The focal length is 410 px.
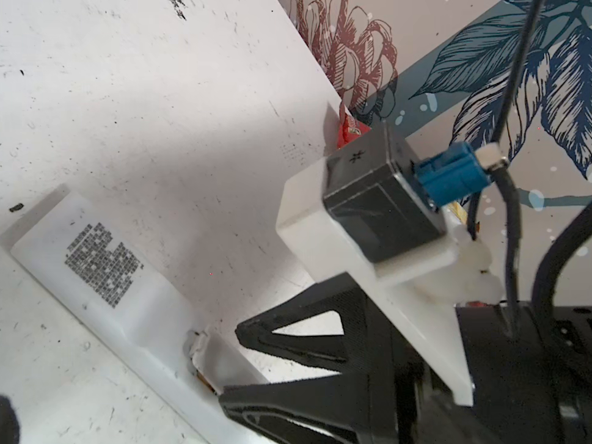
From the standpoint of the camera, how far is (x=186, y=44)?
0.392 m

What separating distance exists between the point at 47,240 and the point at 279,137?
306 mm

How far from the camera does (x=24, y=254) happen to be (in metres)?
0.185

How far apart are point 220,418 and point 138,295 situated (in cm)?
7.9

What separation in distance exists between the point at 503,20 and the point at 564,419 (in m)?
0.575

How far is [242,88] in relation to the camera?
441mm

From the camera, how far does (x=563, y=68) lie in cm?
60.4

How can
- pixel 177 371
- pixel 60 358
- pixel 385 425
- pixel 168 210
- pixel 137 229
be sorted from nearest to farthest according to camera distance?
pixel 385 425 < pixel 60 358 < pixel 177 371 < pixel 137 229 < pixel 168 210

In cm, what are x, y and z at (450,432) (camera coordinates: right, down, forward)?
(2.8, 3.7, 9.2)

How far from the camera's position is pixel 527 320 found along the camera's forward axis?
0.613ft

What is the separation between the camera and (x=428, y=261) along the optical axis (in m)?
0.139

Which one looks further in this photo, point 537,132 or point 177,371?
point 537,132

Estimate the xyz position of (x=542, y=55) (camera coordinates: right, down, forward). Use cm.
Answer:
(31.8, -21.1, 60.6)

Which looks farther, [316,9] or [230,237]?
[316,9]

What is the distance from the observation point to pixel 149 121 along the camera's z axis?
0.307 metres

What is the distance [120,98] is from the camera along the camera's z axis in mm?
291

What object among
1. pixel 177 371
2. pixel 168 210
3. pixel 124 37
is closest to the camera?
pixel 177 371

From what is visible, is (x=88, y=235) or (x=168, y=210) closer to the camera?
(x=88, y=235)

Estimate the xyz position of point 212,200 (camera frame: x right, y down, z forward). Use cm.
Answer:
(-7.0, -1.7, 32.8)

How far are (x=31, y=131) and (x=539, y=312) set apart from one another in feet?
0.869

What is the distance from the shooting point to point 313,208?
13.8 cm

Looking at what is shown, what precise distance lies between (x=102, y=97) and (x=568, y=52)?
592 millimetres

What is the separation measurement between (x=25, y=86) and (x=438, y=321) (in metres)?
0.256
